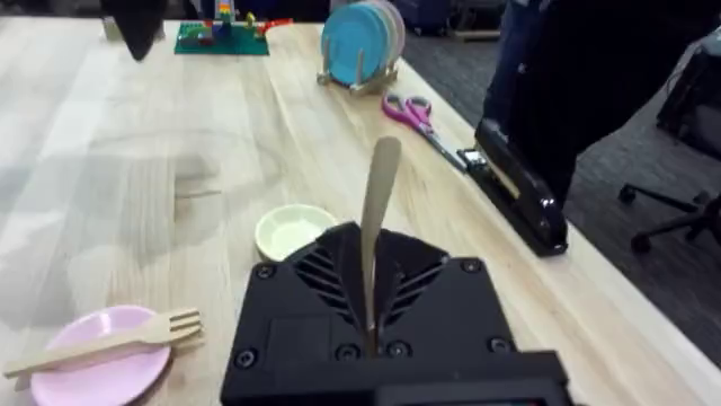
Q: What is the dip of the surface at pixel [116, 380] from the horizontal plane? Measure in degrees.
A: 5°
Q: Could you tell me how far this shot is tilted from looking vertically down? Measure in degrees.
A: 51°
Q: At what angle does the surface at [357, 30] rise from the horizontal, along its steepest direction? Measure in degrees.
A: 78°
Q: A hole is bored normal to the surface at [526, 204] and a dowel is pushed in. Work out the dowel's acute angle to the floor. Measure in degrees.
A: 5°
